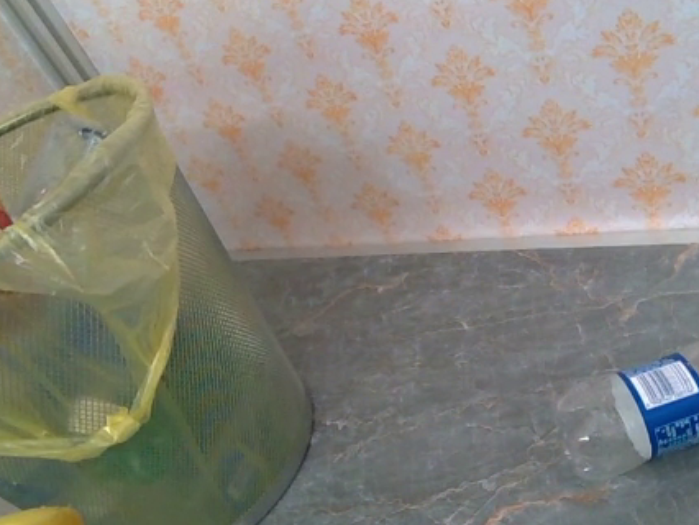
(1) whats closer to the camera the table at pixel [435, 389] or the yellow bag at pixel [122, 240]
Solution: the yellow bag
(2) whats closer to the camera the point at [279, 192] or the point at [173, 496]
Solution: the point at [173, 496]
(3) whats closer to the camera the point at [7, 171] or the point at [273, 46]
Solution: the point at [7, 171]
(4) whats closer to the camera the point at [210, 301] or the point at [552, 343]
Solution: the point at [210, 301]
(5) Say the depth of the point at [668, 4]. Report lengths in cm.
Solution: 45.6 cm
